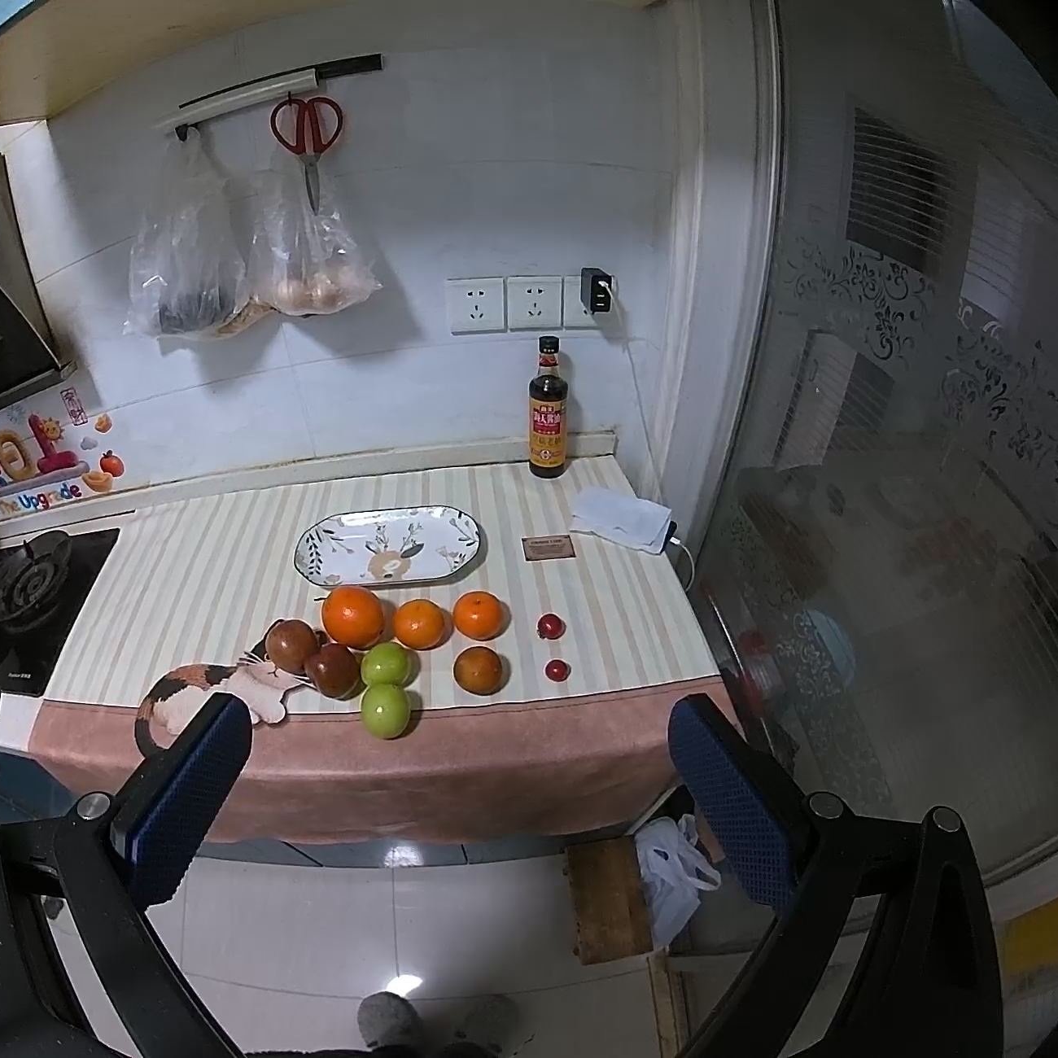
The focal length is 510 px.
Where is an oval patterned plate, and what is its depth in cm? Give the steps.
Position in the image: (321, 566)
Opposite edges: (294, 553), (482, 541)
Size in pixels = sqrt((482 - 294)**2 + (553 - 541)**2) = 188 px
Physical size ~ 28.5 cm
Distance = focal length * physical size / size in pixels = 510 * 28.5 / 188 = 77.3 cm
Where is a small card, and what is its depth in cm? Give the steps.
Position in the image: (549, 548)
Opposite edges: (523, 550), (573, 546)
Size in pixels = sqrt((573 - 523)**2 + (550 - 546)**2) = 50 px
Physical size ~ 7.5 cm
Distance = focal length * physical size / size in pixels = 510 * 7.5 / 50 = 76.5 cm
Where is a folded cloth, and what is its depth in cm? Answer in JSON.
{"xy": [622, 518], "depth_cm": 74.8}
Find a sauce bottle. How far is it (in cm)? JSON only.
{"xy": [547, 412], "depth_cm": 77.5}
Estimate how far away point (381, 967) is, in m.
0.890
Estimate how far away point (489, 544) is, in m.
0.759
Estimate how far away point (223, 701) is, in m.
0.100
